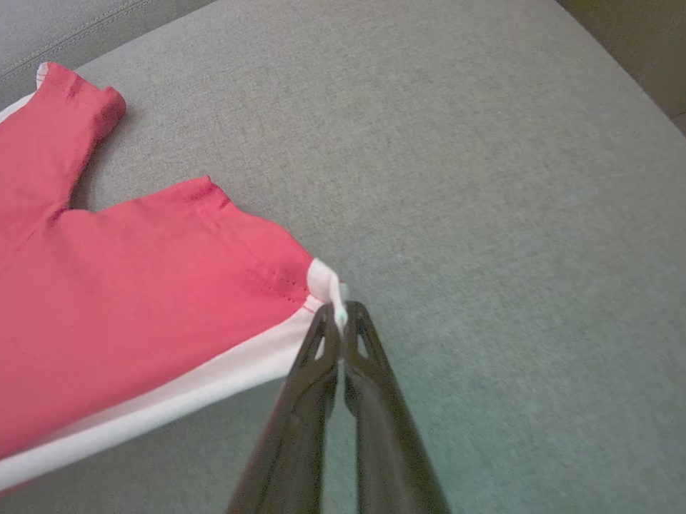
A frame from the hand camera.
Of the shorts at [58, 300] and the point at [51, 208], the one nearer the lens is the shorts at [58, 300].
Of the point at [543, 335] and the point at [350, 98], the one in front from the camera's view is the point at [543, 335].
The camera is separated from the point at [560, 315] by one hundred seventy-two millimetres.
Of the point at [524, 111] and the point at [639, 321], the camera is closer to the point at [639, 321].
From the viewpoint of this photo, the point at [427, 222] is two hundred one millimetres away.
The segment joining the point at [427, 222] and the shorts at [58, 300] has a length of two hundred nineteen millimetres.
